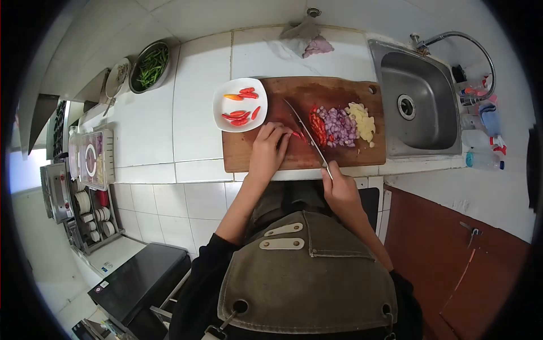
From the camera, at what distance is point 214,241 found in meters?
0.36

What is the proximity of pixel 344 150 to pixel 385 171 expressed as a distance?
15.6cm

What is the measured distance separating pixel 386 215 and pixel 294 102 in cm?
150.7

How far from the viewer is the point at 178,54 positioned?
0.40 m

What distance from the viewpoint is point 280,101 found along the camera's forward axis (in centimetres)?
38.2

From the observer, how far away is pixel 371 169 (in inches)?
16.59

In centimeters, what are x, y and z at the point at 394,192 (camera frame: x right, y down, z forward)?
(103.8, 21.2, 124.7)

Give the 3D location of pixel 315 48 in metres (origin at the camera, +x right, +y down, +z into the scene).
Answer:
(0.108, -0.320, 0.375)

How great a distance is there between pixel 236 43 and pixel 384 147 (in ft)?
1.65

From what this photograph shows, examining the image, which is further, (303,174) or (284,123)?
(303,174)

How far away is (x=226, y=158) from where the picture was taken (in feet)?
1.33

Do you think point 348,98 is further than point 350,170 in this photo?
No

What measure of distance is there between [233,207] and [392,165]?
0.44m

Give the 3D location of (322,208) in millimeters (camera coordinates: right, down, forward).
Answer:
(115, 100, 409)

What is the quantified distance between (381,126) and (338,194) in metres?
0.23

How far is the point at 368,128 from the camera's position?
369 millimetres

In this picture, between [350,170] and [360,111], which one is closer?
[360,111]

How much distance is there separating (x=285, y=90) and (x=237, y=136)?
0.514 ft

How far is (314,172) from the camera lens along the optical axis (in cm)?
46.4

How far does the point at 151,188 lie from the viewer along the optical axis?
135.2 cm

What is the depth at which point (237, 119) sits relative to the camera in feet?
1.23
